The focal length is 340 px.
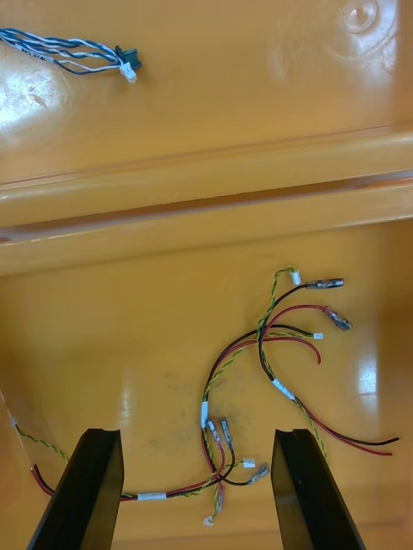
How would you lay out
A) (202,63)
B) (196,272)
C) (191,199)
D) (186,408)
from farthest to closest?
(186,408) > (196,272) > (202,63) > (191,199)

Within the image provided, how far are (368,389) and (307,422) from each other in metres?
0.050

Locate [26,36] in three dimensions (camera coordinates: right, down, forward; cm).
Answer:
(-9.0, -12.4, 17.4)

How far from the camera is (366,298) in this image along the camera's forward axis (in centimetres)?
21.9

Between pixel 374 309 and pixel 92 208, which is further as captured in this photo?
pixel 374 309

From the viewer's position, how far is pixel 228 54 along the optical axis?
17.6 cm

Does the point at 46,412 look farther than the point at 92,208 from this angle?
Yes

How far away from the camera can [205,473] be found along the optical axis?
26.7 cm

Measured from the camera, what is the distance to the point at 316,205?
0.138 metres

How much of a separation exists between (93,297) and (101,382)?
6.6 centimetres

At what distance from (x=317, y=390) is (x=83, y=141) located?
0.734 feet

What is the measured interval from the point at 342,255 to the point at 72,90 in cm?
18.3

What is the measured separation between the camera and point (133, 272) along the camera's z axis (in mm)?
216

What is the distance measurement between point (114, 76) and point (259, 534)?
359 mm

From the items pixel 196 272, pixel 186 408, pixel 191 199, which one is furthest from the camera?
pixel 186 408

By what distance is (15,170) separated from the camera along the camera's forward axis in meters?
0.198

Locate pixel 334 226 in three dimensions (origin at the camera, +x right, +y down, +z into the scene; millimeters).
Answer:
(56, -20, 140)

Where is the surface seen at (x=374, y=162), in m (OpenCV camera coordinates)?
(0.069, -0.044, 0.133)

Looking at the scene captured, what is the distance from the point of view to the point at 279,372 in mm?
237

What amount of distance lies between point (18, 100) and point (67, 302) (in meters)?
0.121

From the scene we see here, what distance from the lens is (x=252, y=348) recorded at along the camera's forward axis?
0.231 meters

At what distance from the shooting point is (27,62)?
0.587 feet

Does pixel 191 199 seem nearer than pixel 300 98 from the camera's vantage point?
Yes
